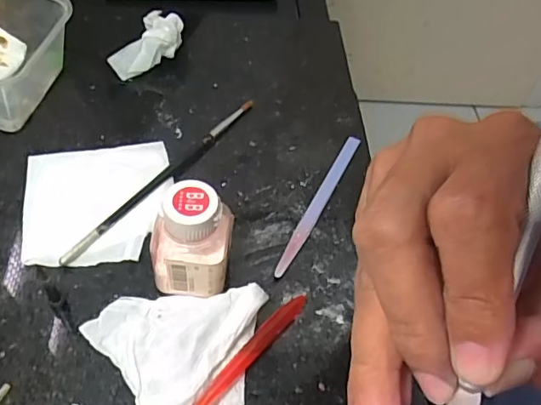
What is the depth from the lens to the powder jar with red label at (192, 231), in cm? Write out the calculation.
Edge pixels: (192, 179), (192, 296)
Real size across the view ≈ 6.5 cm
Size in pixels = 296 − 179 = 117 px
Focal length ≈ 520 px
Depth = focal length × real size ÷ size in pixels = 520 × 6.5 ÷ 117 = 28.9 cm
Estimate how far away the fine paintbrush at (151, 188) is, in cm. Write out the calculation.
Edge pixels: (59, 266), (253, 103)
Real size across the view ≈ 17.6 cm
Size in pixels = √((253 − 59)² + (266 − 103)²) = 253 px
Depth = focal length × real size ÷ size in pixels = 520 × 17.6 ÷ 253 = 36.2 cm
